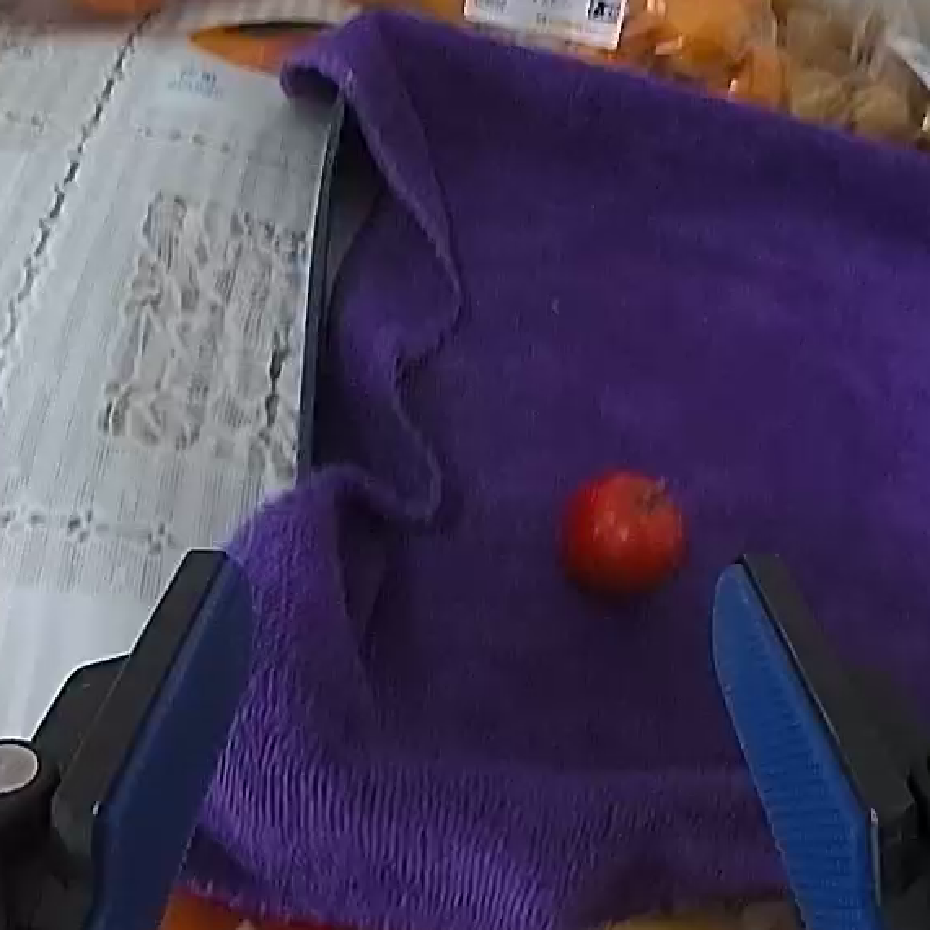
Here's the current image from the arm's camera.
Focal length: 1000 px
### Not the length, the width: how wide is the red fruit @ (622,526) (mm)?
about 24 mm

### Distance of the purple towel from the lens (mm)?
about 270 mm

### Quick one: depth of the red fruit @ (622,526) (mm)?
about 182 mm

